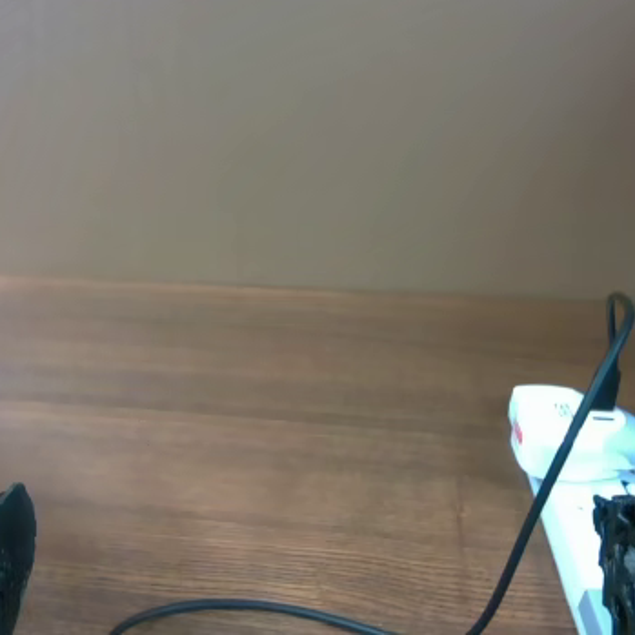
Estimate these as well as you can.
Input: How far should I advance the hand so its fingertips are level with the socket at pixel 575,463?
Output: 19.8 centimetres forward.
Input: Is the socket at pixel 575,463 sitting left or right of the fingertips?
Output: My answer: right.
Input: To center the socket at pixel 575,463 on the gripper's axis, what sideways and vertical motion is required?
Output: You'd move 14.5 centimetres right and 15.0 centimetres down.
